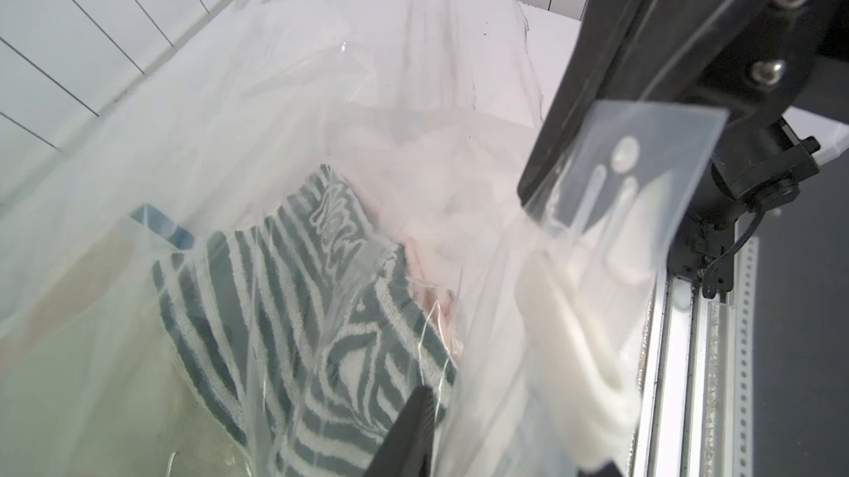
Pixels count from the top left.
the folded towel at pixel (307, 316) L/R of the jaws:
Left.
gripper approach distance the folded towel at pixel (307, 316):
204 millimeters.
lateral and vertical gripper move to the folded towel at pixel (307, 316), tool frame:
Left 165 millimeters / down 174 millimeters.
